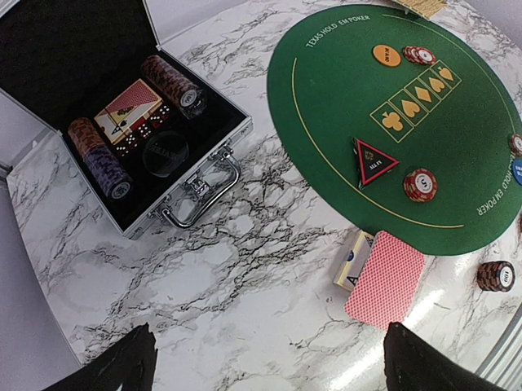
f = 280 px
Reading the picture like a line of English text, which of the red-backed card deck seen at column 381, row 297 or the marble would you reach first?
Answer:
The marble.
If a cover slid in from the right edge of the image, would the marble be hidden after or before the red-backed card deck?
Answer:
After.
